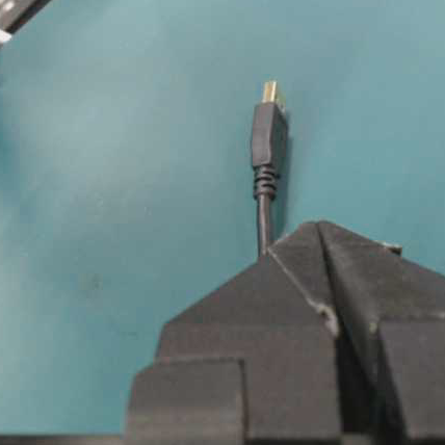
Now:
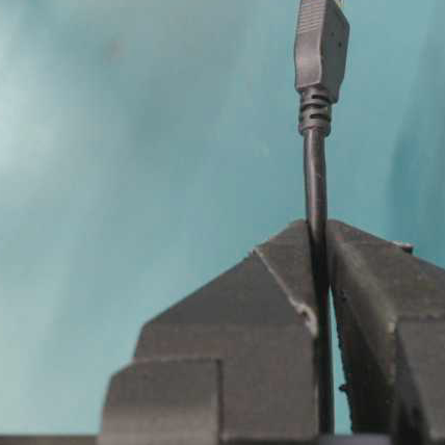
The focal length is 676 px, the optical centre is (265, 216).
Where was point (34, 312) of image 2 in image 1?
out of view
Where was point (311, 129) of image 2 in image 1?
moved
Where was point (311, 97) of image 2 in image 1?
moved
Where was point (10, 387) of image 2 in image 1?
out of view
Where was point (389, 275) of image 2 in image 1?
on the gripper
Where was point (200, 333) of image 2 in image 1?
on the gripper
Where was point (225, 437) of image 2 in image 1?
on the gripper
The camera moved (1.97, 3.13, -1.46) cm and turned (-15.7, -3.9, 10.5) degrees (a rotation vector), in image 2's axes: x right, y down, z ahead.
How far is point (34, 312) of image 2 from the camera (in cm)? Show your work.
In image 1: out of view, so can't triangulate
Depth ≈ 21.5 cm
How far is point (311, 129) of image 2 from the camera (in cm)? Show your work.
In image 1: it moved, so can't triangulate
Depth ≈ 15.7 cm
